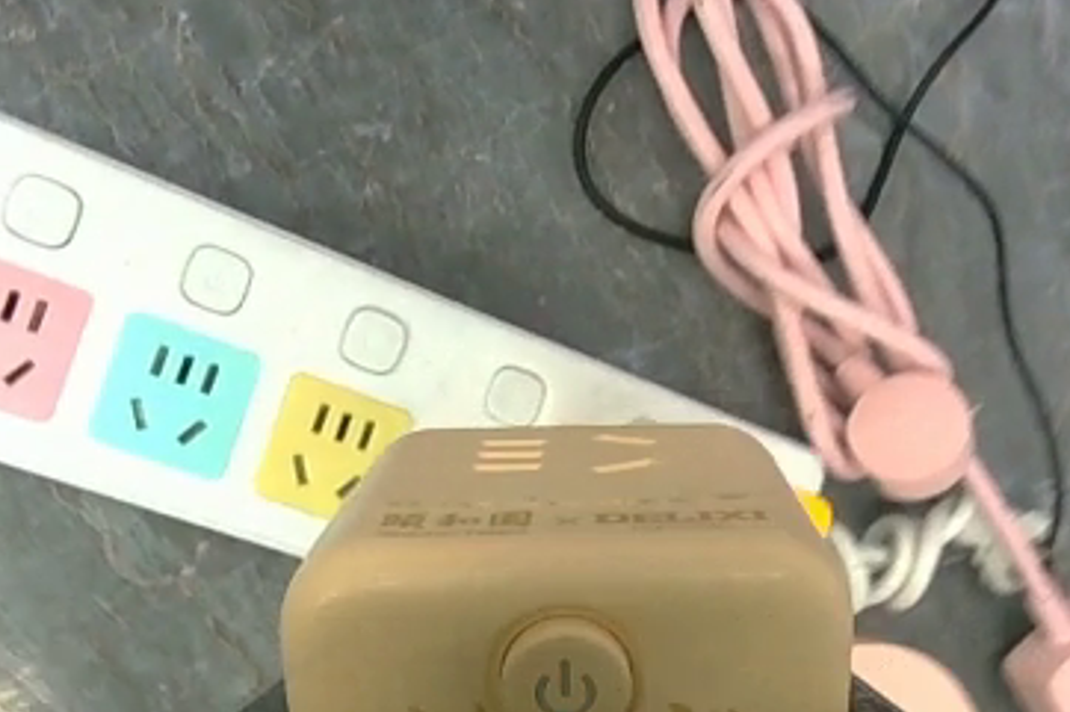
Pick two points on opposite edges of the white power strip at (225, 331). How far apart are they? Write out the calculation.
Actual size ≈ 7.6 cm
Endpoints: (154, 509), (267, 226)
Apparent size = √((267 − 154)² + (509 − 226)²) = 305 px
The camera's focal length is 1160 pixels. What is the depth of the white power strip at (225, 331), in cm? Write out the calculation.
Depth = focal length × actual size / apparent size = 1160 × 7.6 / 305 = 28.9 cm
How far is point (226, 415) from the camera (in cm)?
29.2
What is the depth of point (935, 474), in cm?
34.3
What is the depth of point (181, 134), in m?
0.31
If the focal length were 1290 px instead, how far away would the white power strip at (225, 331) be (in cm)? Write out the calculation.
Depth = focal length × actual size / apparent size = 1290 × 7.6 / 305 = 32.1 cm
